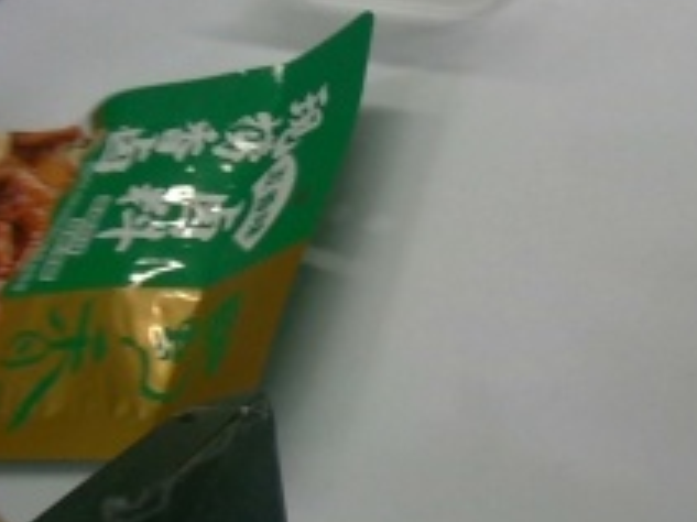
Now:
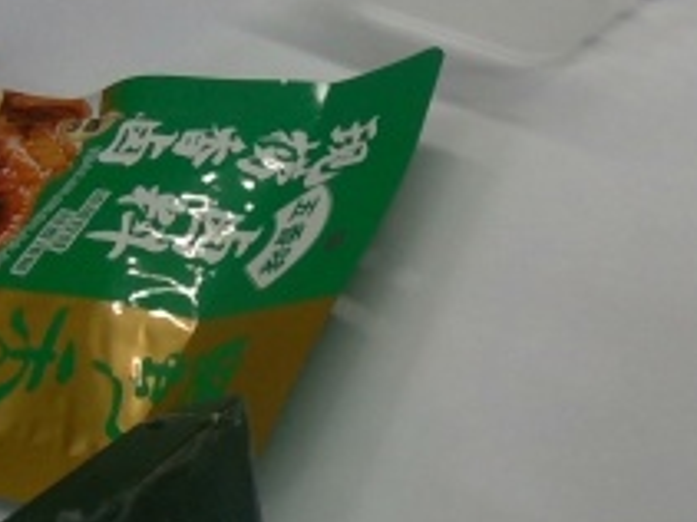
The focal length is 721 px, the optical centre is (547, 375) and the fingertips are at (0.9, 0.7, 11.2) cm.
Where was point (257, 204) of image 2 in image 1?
[236, 183]
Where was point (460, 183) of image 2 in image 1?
[415, 135]
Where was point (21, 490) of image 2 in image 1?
[83, 452]
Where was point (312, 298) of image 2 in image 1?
[285, 251]
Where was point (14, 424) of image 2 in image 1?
[67, 401]
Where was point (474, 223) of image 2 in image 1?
[428, 165]
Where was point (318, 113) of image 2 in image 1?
[277, 93]
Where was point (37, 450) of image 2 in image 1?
[90, 418]
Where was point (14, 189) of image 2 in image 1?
[31, 211]
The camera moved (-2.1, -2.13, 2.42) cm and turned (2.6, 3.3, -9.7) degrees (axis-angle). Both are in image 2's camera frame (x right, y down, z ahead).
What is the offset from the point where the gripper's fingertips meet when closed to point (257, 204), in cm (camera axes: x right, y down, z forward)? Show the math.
In image 1: (236, 183)
Lens distortion: small
With the camera's turn undone = (236, 183) rotated by (-2.6, -3.3, 9.7) degrees = (225, 160)
Parallax in y = 160 - 204 = -44 px
Pixels from centre = 160 - 375 = -215 px
Depth = (focal length * move down - pixels from centre * move ahead) / parallax = (721 * (-2.13) - (-215) * 2.42) / (-44) = (-1535.73 - (-520.3)) / (-44) = -1015.43 / (-44) = 23.1 cm
Right of the camera = (x - centre x) * depth / focal length = (257 - 547) * 23.1 / 721 = -9.3 cm
Down from the camera = (y - centre y) * depth / focal length = (204 - 375) * 23.1 / 721 = -5.5 cm
Offset = (right, down, depth) - fingertips = (-9.3, -5.5, 23.1) - (0.9, 0.7, 11.2) = (-10.2, -6.2, 11.9) cm
If I closed now, would that point be between the fingertips? no
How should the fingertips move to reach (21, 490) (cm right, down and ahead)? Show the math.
In image 1: (83, 452)
Lens distortion: small
With the camera's turn undone = (83, 452) rotated by (-2.6, -3.3, 9.7) degrees = (11, 402)
Parallax in y = 402 - 490 = -88 px
Pixels from centre = 402 - 375 = 27 px
Depth = (focal length * move down - pixels from centre * move ahead) / parallax = (721 * (-2.13) - 27 * 2.42) / (-88) = (-1535.73 - 65.34) / (-88) = -1601.07 / (-88) = 18.2 cm
Right of the camera ~ -13.4 cm
Down from the camera ~ 3.0 cm
Offset = (right, down, depth) - fingertips = (-13.4, 3.0, 18.2) - (0.9, 0.7, 11.2) = (-14.3, 2.3, 7.0) cm
If I closed now, would that point be between the fingertips? no
